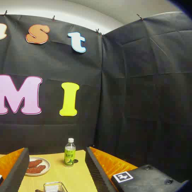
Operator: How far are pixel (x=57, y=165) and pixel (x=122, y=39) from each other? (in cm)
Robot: ~130.2 centimeters
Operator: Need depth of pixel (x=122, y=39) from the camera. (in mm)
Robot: ~1021 millimeters
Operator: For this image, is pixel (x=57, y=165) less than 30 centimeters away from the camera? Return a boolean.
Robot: False
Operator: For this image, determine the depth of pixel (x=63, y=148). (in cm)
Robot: ~83.3 centimeters
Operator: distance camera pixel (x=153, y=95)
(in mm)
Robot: ~800 millimeters
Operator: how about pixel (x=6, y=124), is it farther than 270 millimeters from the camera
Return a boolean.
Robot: True
